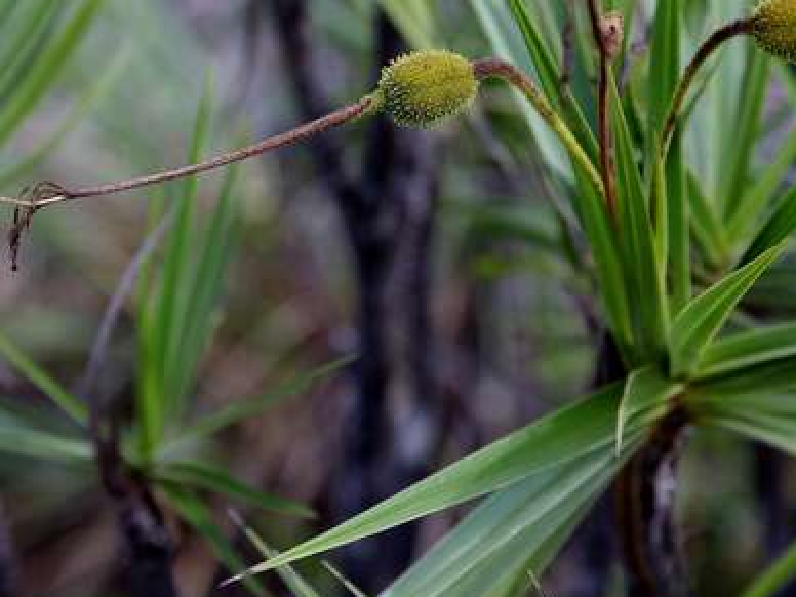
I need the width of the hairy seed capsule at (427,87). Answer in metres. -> Roughly 0.014 metres.
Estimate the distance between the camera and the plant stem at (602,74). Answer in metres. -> Depth: 0.389 metres.
